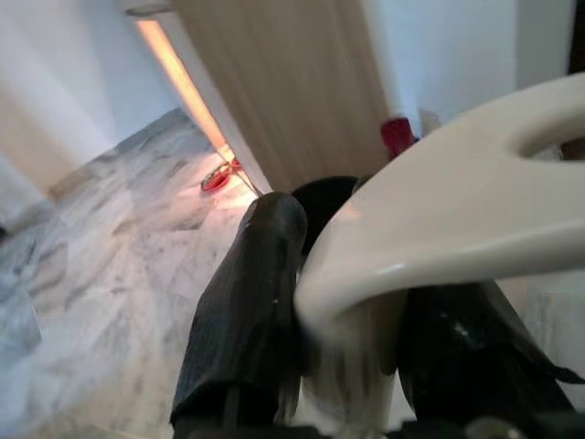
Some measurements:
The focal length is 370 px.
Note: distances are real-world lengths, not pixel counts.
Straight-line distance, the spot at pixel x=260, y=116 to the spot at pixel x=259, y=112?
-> 0.5in.
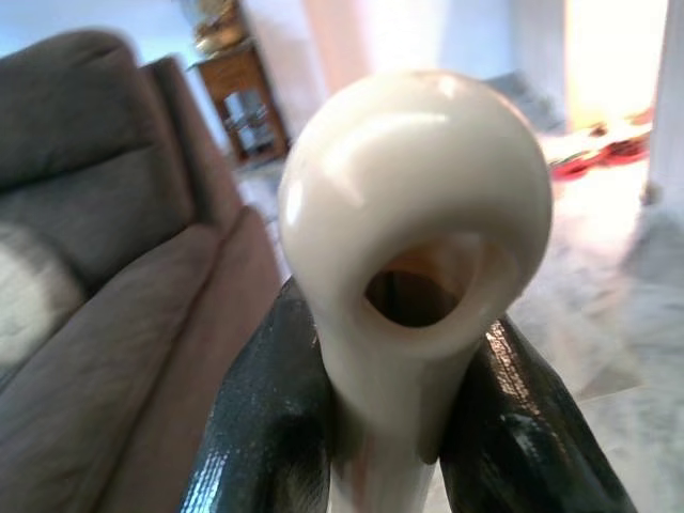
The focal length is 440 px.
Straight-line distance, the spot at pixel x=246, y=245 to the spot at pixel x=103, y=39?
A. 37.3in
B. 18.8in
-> B
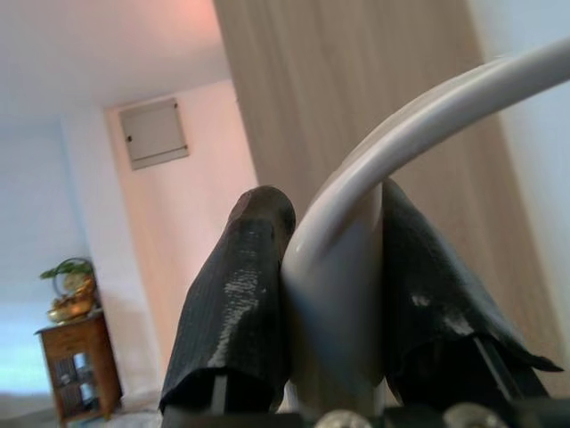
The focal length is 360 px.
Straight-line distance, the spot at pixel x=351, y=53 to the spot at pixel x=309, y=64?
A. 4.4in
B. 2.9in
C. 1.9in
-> B
